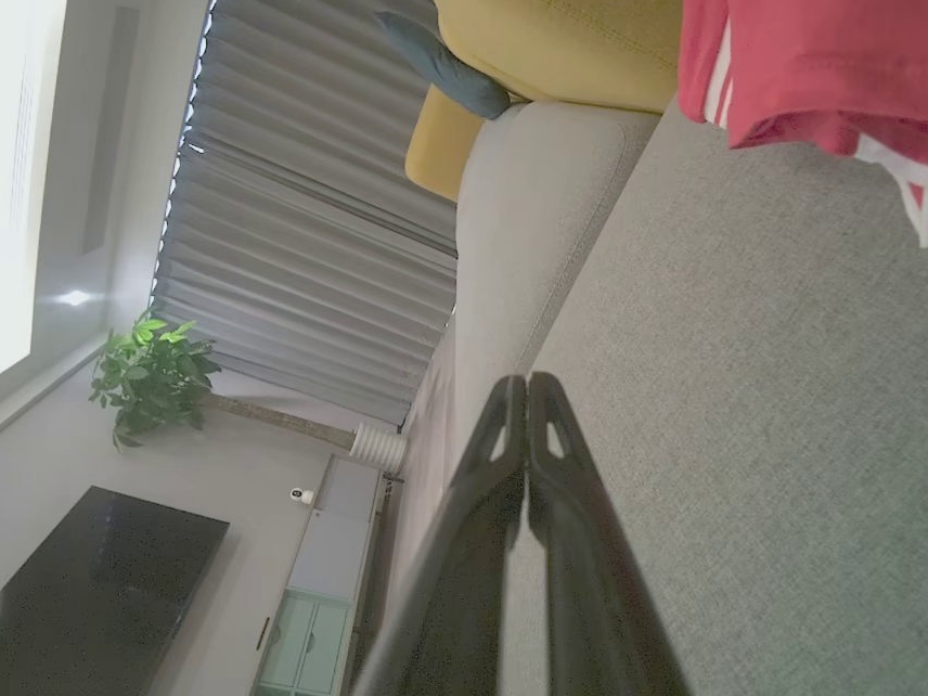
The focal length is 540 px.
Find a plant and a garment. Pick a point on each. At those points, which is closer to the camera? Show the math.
Plant: at (152, 375), depth ≈ 326.0 cm
Garment: at (911, 36), depth ≈ 12.0 cm
Comparison: 12.0 < 326.0
Closer: garment
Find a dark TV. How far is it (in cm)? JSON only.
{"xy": [89, 598], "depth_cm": 225.1}
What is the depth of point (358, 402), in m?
4.415
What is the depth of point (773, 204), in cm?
23.4
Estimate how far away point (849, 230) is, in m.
0.192
